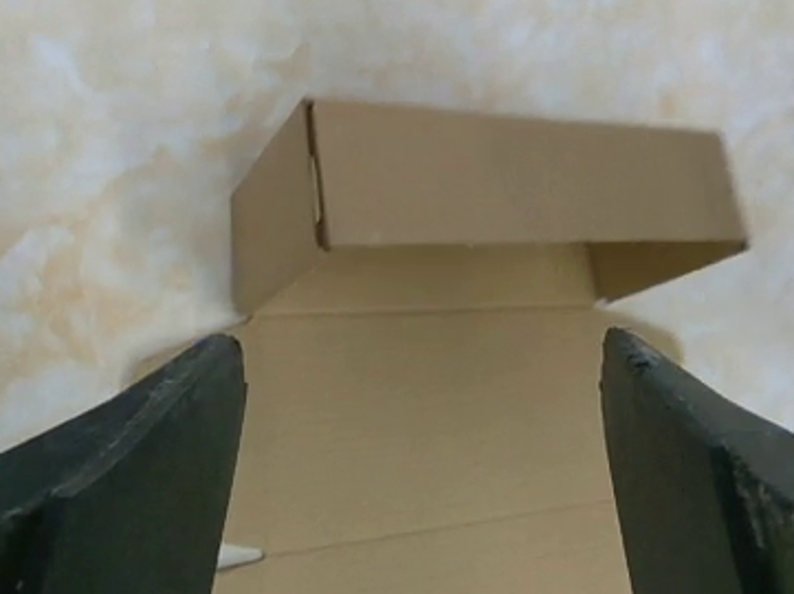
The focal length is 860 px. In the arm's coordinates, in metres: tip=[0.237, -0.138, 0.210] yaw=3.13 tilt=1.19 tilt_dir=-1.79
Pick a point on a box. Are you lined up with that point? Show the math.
Box: pixel (375, 456)
Spot straight below the gripper: (184, 423)
Offset right in the image ≈ 0.078 m
Offset up in the image ≈ -0.011 m
Image right, in the arm's axes = (cos(yaw), sin(yaw)) = (cos(3.13), sin(3.13)) = (-1.000, 0.012)
Image up, in the arm's axes = (-sin(yaw), cos(yaw)) = (-0.012, -1.000)
Move = offset right * image right + offset up * image up = 0.078 * (-1.000, 0.012) + (-0.011) * (-0.012, -1.000) = (-0.078, 0.012) m
New position = tip + move = (0.237, -0.138) + (-0.078, 0.012) = (0.159, -0.126) m
Distance to move = sqrt((-0.078)^2 + 0.012^2) = 0.079 m
Lined up (within 0.02 m)? 0.079 >= 0.02, so no
